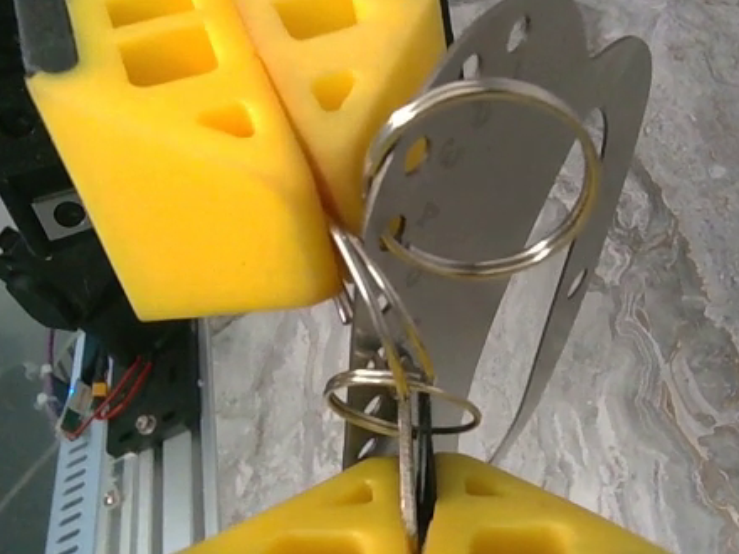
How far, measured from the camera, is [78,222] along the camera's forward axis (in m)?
0.148

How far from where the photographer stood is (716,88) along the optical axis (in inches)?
17.02

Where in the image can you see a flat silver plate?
[617, 111]

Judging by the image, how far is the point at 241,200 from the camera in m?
0.066

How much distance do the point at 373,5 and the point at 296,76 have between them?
0.66 inches

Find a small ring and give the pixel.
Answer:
[398,405]

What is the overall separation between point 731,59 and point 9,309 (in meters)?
0.655

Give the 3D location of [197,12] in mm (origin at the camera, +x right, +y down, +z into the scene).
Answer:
(-21, -32, 79)

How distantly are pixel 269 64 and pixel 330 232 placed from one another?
2.1cm

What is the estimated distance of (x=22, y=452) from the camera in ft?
1.693

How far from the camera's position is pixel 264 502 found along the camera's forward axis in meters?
0.397

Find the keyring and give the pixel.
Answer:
(481, 180)

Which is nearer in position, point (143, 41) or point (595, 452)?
point (143, 41)

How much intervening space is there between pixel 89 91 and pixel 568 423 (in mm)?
320

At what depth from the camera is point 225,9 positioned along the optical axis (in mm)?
80

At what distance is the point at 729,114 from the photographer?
1.360 ft

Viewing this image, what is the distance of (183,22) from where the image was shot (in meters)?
0.078

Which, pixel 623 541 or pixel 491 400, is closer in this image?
pixel 623 541

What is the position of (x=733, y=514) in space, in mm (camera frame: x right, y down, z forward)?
(162, 106, 286)

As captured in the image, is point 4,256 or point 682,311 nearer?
point 682,311
